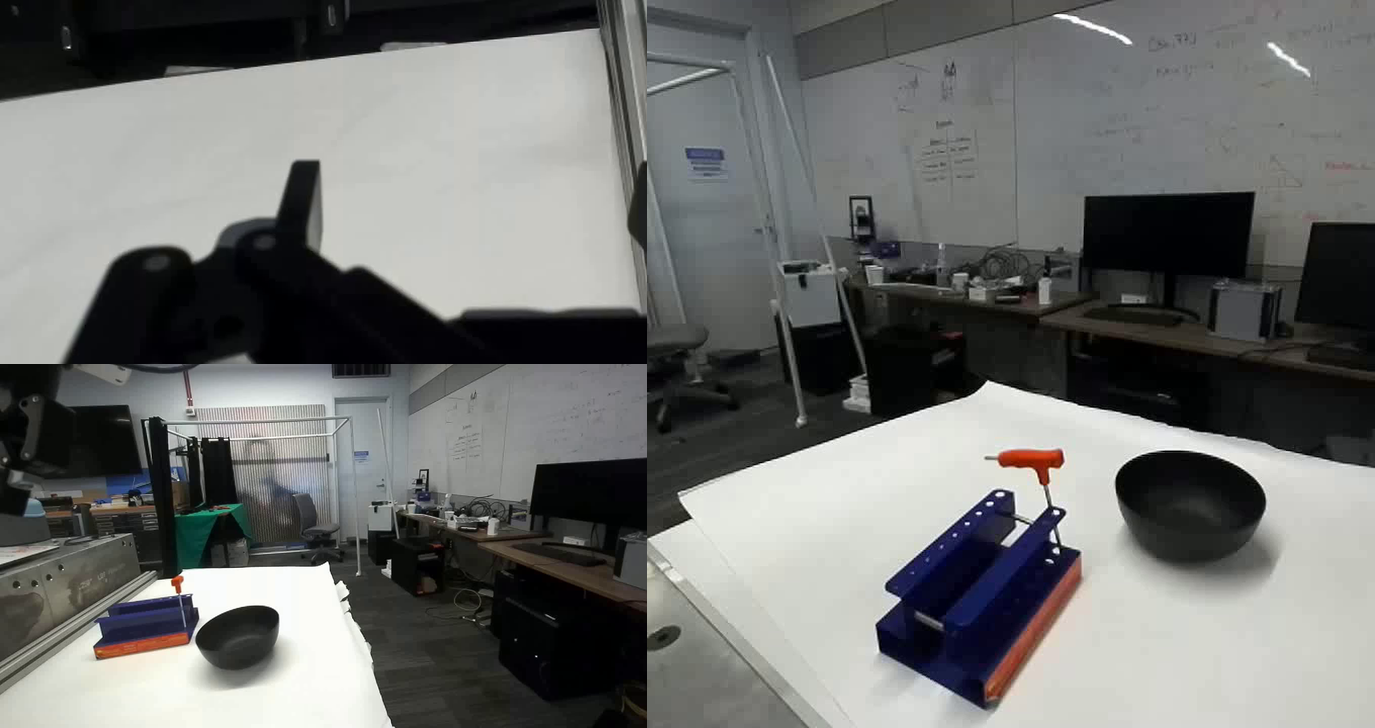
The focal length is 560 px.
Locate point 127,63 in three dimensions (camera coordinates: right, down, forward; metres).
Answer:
(-0.189, -0.117, 0.573)

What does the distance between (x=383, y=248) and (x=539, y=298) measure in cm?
16.9

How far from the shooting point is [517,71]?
536mm

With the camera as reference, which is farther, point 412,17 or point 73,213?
point 412,17

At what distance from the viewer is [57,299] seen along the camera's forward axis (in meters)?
0.508

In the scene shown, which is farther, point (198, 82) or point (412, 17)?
point (412, 17)

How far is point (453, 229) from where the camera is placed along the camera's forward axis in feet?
1.761

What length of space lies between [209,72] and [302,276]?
43.6 centimetres

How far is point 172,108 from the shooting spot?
0.510 meters

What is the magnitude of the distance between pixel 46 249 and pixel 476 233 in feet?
1.254

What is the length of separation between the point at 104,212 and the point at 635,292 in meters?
0.520

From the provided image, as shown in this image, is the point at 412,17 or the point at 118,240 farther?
the point at 412,17

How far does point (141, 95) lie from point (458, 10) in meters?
0.346

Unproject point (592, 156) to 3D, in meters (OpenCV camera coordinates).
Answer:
(0.272, -0.026, 0.547)

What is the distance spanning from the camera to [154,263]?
0.108 meters

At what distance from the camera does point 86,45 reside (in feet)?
1.808

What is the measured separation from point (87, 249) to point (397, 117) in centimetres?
29.6

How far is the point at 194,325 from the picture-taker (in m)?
0.103

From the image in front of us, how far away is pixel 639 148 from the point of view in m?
0.529

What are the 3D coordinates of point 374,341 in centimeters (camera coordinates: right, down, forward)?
(0.7, 2.3, 8.1)

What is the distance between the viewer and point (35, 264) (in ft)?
1.657
